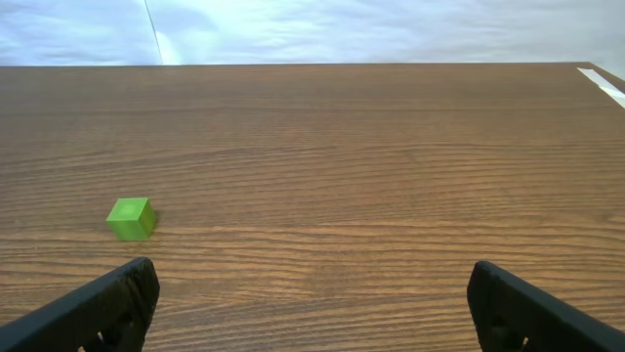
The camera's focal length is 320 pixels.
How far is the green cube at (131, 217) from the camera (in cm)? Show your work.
Actual size ≈ 3.7 cm
Edges: (131, 198), (131, 240)
Apparent size = 240 − 198 = 42 px
Distance = focal length × actual size ÷ apparent size = 320 × 3.7 ÷ 42 = 28.2 cm
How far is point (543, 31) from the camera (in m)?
0.57
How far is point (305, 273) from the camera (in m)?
0.25
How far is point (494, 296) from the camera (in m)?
0.08
